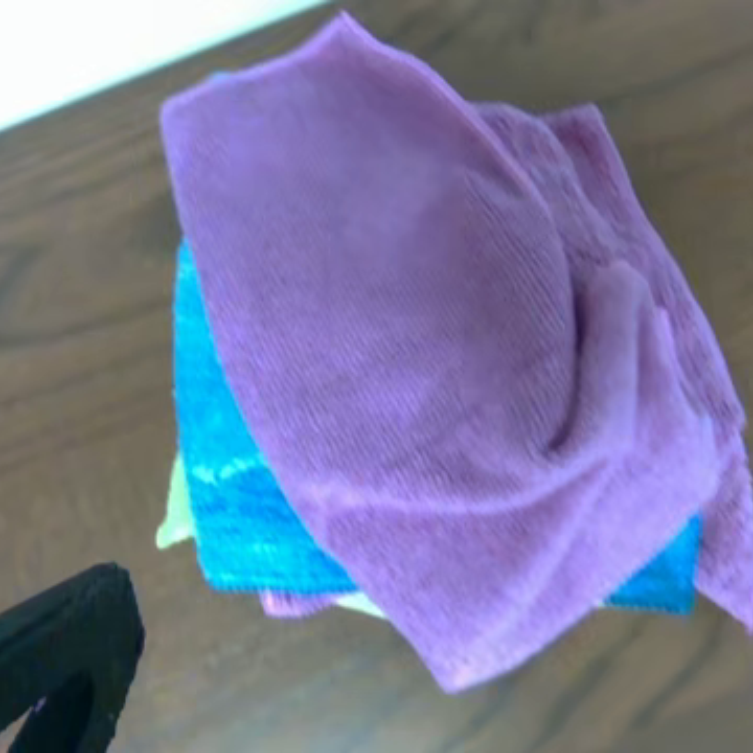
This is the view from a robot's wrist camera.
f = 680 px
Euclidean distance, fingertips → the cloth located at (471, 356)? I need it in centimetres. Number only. 12.5
